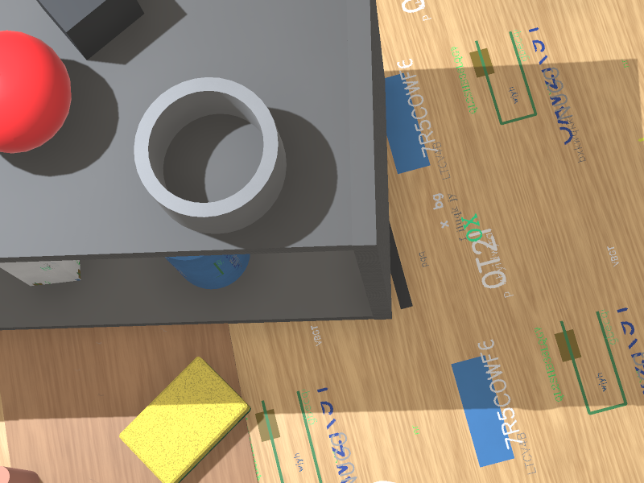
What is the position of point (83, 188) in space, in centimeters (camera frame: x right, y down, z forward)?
(-16.5, -3.6, 89.3)

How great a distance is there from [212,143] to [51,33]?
0.145m

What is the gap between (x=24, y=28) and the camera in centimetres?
92.4

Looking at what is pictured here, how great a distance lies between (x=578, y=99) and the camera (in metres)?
1.196

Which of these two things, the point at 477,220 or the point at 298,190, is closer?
the point at 298,190

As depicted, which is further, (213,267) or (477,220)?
(477,220)

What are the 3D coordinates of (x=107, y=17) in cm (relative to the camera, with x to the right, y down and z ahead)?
(-14.7, -15.3, 88.6)

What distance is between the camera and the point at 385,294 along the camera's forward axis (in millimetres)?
1045

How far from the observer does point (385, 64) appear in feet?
4.001

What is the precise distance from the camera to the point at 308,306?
1.158 metres

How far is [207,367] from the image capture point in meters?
1.142

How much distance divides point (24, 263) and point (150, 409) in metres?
0.169

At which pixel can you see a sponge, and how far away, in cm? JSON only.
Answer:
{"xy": [184, 422], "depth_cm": 113.3}

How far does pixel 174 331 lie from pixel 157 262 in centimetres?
6.4

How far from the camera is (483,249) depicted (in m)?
1.173

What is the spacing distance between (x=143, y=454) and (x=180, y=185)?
0.335 m

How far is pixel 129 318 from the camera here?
117.0 cm
